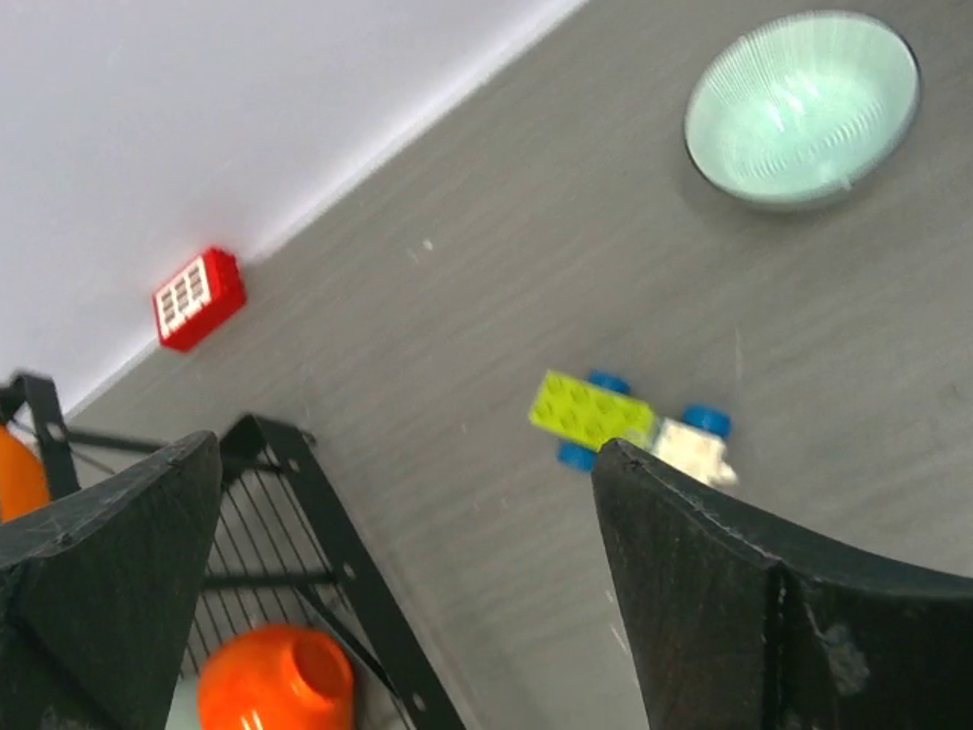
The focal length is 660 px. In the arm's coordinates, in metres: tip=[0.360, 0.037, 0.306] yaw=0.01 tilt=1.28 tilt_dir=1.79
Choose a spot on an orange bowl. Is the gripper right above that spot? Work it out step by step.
Orange bowl: at (277, 683)
Spot straight below the gripper: (699, 546)
Gap right in the image ≈ -0.239 m
Gap up in the image ≈ -0.079 m
Image right, in the arm's axes = (cos(yaw), sin(yaw)) = (cos(0.01), sin(0.01)) = (1.000, 0.010)
Image up, in the arm's axes = (-sin(yaw), cos(yaw)) = (-0.010, 1.000)
Move = gap right × image right + gap up × image up = -0.239 × (1.000, 0.010) + (-0.079) × (-0.010, 1.000) = (-0.238, -0.081) m
Target = tip + move = (0.360, 0.037) + (-0.238, -0.081) = (0.122, -0.044) m
Length of the move = √((-0.238)² + (-0.081)²) = 0.251 m
Lined up (within 0.02 m)? 0.251 ≥ 0.02, so no
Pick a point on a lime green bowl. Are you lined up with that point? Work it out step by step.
Lime green bowl: at (800, 110)
Spot straight below the gripper: (699, 546)
Gap right in the image ≈ 0.098 m
Gap up in the image ≈ 0.247 m
Image right, in the arm's axes = (cos(yaw), sin(yaw)) = (cos(0.01), sin(0.01)) = (1.000, 0.010)
Image up, in the arm's axes = (-sin(yaw), cos(yaw)) = (-0.010, 1.000)
Move = gap right × image right + gap up × image up = 0.098 × (1.000, 0.010) + 0.247 × (-0.010, 1.000) = (0.096, 0.248) m
Target = tip + move = (0.360, 0.037) + (0.096, 0.248) = (0.456, 0.285) m
Length of the move = √(0.096² + 0.248²) = 0.266 m
Lined up (within 0.02 m)? 0.266 ≥ 0.02, so no
